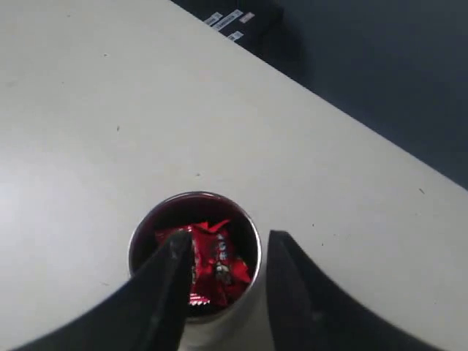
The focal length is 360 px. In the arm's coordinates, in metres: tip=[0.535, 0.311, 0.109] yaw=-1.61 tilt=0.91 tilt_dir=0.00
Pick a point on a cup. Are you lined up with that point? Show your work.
Cup: pixel (248, 220)
Going straight down, the gripper lands at: (235, 296)
Error right in the picture: about 0.007 m
Error up in the picture: about 0.035 m
Picture right, in the arm's axes = (cos(yaw), sin(yaw)) = (cos(-1.61), sin(-1.61)) = (-0.039, -0.999)
Picture up, in the arm's axes = (-sin(yaw), cos(yaw)) = (0.999, -0.039)
Move = error right * picture right + error up * picture up = 0.007 * (-0.039, -0.999) + 0.035 * (0.999, -0.039) = (0.035, -0.008) m
Target = tip + move = (0.535, 0.311) + (0.035, -0.008) = (0.570, 0.303) m
Distance to move = sqrt(0.035^2 + (-0.008)^2) = 0.036 m
Lined up (within 0.02 m)? 0.036 >= 0.02, so no
